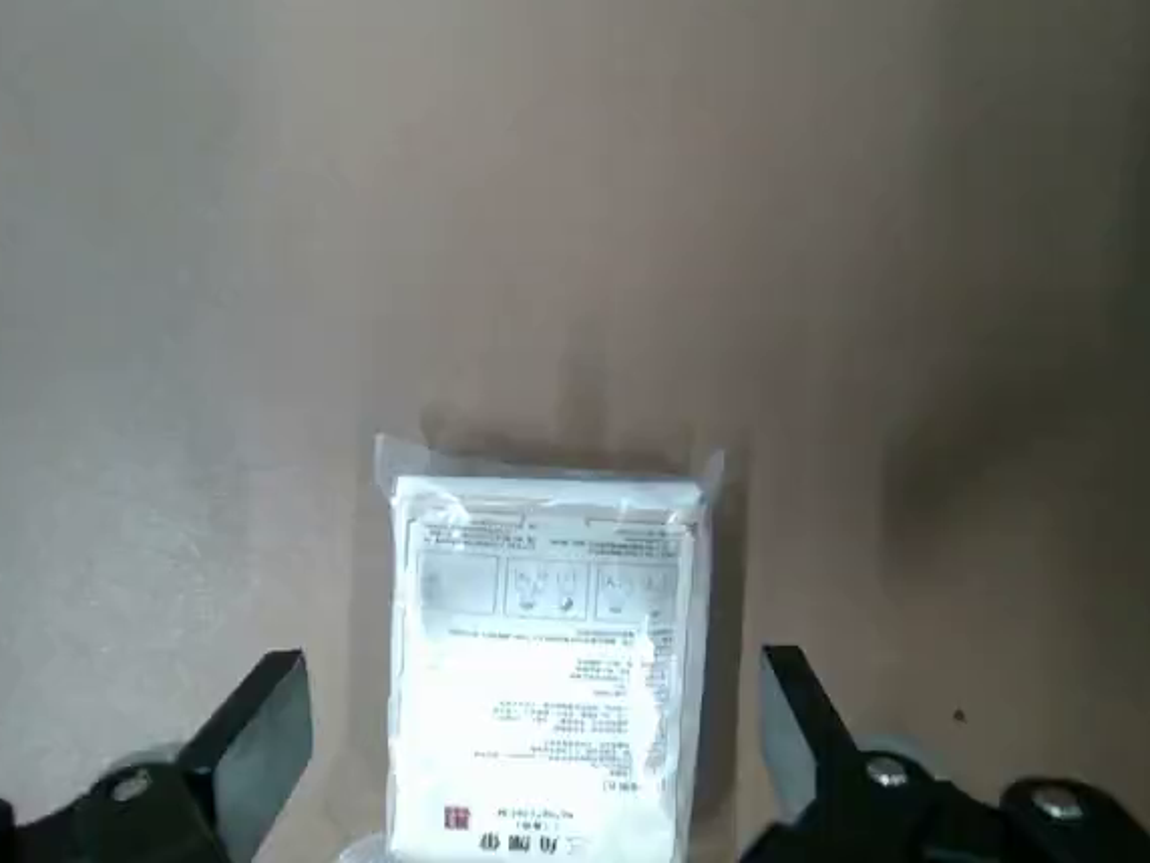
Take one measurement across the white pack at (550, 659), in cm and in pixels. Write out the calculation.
Physical size ~ 7.4 cm
Edges: (392, 650), (701, 669)
Size in pixels = sqrt((701 - 392)**2 + (669 - 650)**2) = 310 px
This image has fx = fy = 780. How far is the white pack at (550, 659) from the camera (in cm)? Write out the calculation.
Depth = focal length * physical size / size in pixels = 780 * 7.4 / 310 = 18.6 cm
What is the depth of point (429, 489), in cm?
19.0
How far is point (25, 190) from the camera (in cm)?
20.0
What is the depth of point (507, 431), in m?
0.199
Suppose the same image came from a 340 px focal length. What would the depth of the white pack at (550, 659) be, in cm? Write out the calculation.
Depth = focal length * physical size / size in pixels = 340 * 7.4 / 310 = 8.1 cm
